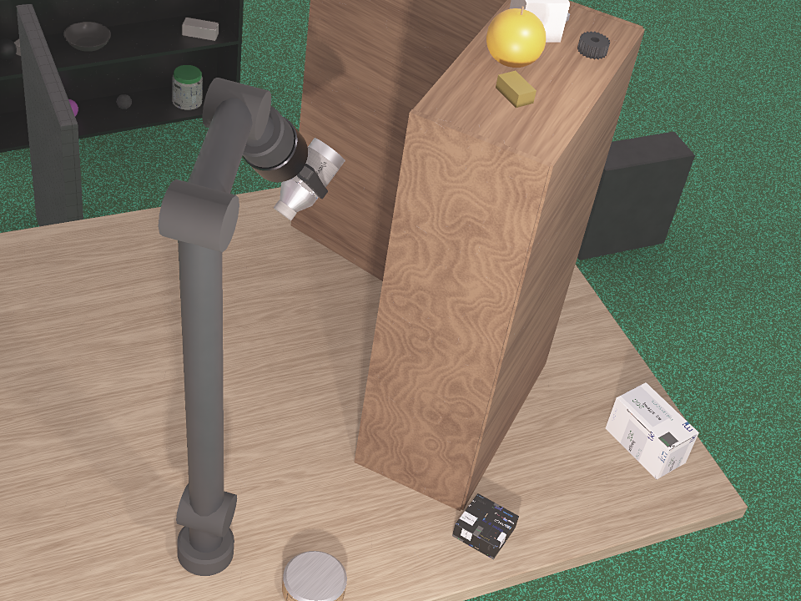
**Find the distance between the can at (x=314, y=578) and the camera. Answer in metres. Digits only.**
1.71

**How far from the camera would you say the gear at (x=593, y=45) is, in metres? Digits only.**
1.59

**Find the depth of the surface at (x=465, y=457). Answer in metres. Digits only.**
1.79

